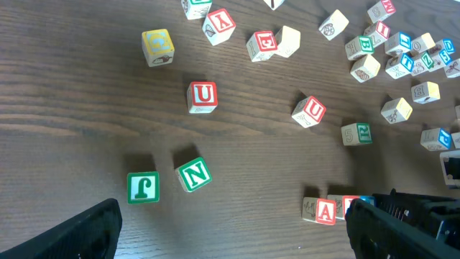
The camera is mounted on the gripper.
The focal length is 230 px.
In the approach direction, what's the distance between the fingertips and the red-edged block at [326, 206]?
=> 16 centimetres
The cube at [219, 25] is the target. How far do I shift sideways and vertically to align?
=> Left by 2 centimetres; up by 6 centimetres
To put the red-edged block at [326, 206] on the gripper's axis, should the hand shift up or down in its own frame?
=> Down
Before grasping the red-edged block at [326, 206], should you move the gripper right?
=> Yes
